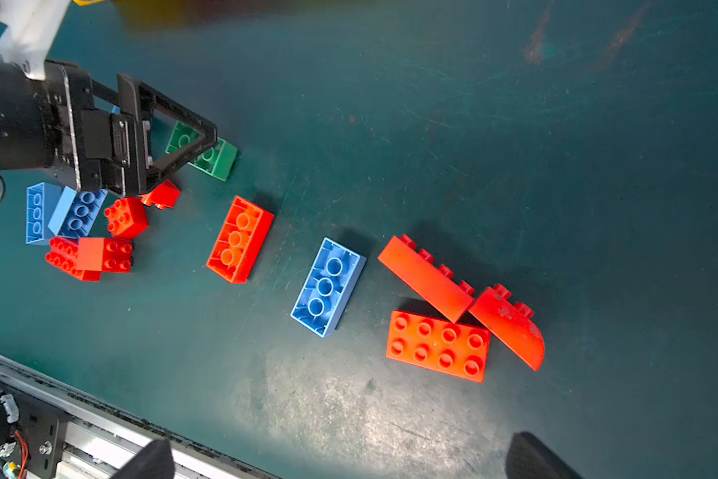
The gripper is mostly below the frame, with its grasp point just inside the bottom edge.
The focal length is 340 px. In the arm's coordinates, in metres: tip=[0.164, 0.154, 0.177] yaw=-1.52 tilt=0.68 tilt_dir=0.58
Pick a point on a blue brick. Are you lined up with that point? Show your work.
Blue brick: at (337, 267)
Spot straight below the gripper: (407, 363)
Gap right in the picture: about -0.051 m
Gap up in the picture: about 0.068 m
Picture right, in the arm's axes = (cos(yaw), sin(yaw)) = (cos(-1.52), sin(-1.52)) = (0.051, -0.999)
Picture up, in the arm's axes = (-sin(yaw), cos(yaw)) = (0.999, 0.051)
Move = gap right * picture right + gap up * picture up = -0.051 * (0.051, -0.999) + 0.068 * (0.999, 0.051) = (0.065, 0.054) m
New position = tip + move = (0.164, 0.154) + (0.065, 0.054) = (0.229, 0.208) m
Distance to move = sqrt(0.065^2 + 0.054^2) = 0.085 m
Lined up (within 0.02 m)? 0.085 >= 0.02, so no
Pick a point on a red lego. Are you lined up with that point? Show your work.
Red lego: at (451, 297)
Spot straight below the gripper: (407, 363)
Gap right in the picture: about 0.033 m
Gap up in the picture: about 0.044 m
Picture right, in the arm's axes = (cos(yaw), sin(yaw)) = (cos(-1.52), sin(-1.52)) = (0.051, -0.999)
Picture up, in the arm's axes = (-sin(yaw), cos(yaw)) = (0.999, 0.051)
Move = gap right * picture right + gap up * picture up = 0.033 * (0.051, -0.999) + 0.044 * (0.999, 0.051) = (0.046, -0.031) m
New position = tip + move = (0.164, 0.154) + (0.046, -0.031) = (0.210, 0.123) m
Distance to move = sqrt(0.046^2 + (-0.031)^2) = 0.055 m
Lined up (within 0.02 m)? 0.055 >= 0.02, so no
